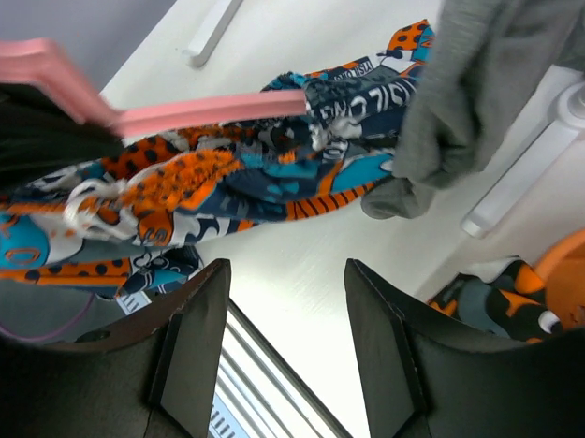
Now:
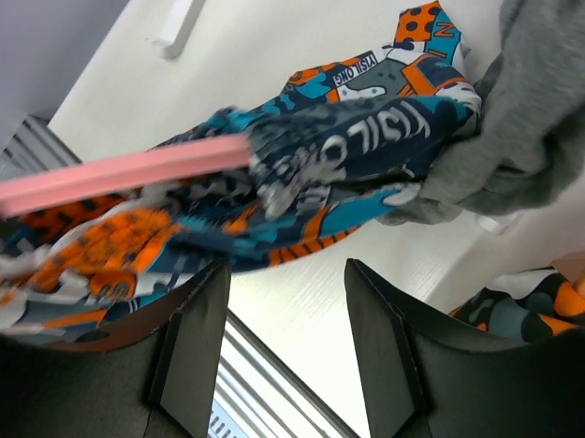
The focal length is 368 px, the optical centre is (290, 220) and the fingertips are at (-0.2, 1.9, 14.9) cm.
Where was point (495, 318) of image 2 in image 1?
[464, 295]
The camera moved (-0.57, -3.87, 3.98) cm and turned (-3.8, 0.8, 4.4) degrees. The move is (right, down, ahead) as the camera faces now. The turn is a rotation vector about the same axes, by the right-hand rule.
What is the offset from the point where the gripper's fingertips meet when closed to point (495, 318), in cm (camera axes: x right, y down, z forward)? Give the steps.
In image 1: (464, 295)
Lens distortion: small
Corrected for the turn = (464, 295) rotated by (3.8, -0.8, -4.4) degrees = (460, 256)
Disparity in y = 256 - 318 = -62 px
Pixels from centre = 256 - 220 = 36 px
Depth = (focal length · move down - pixels from centre · move ahead) / disparity = (368 · (-3.87) - 36 · 3.98) / (-62) = (-1424.16 - 143.28) / (-62) = -1567.44 / (-62) = 25.3 cm
Right of the camera ≈ 14.3 cm
Down from the camera ≈ 6.8 cm
From the fingertips = (right, down, depth) - fingertips = (14.3, 6.8, 25.3) - (-0.2, 1.9, 14.9) = (14.5, 4.9, 10.4) cm
Between the fingers? no
